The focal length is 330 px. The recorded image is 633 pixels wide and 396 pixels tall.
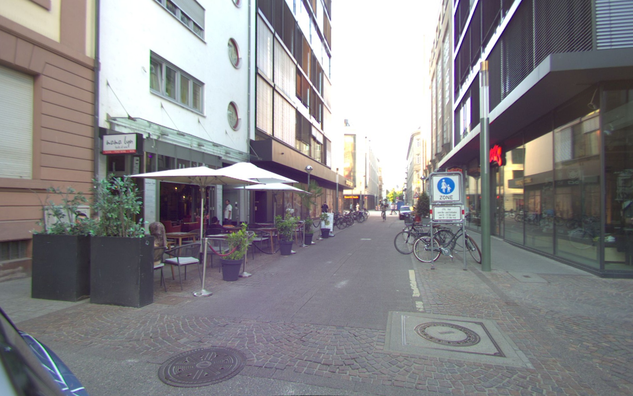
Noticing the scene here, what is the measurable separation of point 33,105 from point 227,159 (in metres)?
7.90

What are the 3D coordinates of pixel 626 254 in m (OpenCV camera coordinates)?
(7.10, 1.27, 7.41)

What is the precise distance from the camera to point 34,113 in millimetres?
6873

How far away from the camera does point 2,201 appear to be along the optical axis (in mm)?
6181

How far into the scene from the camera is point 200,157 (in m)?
12.5

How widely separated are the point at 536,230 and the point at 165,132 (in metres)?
12.1

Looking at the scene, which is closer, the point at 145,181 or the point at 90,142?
the point at 90,142

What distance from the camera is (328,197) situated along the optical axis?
35628 millimetres

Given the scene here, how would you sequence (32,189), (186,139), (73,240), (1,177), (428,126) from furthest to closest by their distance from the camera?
(428,126), (186,139), (32,189), (1,177), (73,240)

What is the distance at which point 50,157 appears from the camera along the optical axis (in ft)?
23.2

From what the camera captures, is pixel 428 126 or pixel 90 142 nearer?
pixel 90 142

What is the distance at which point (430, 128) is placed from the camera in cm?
3917

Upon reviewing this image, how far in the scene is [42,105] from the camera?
6.90m

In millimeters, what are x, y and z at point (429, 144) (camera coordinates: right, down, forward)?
(15493, -6670, 43392)

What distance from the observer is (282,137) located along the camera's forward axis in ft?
68.6

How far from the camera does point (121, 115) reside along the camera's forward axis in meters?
8.92

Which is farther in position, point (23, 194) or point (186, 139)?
point (186, 139)

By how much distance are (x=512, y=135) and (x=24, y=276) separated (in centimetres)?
1430

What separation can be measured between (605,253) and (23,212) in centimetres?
1156

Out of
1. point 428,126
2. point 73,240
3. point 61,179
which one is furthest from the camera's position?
point 428,126

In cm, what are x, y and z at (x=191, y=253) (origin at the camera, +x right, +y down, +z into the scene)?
(-369, 169, 1009)

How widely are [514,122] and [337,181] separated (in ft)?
59.2

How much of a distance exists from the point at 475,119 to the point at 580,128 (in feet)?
22.7
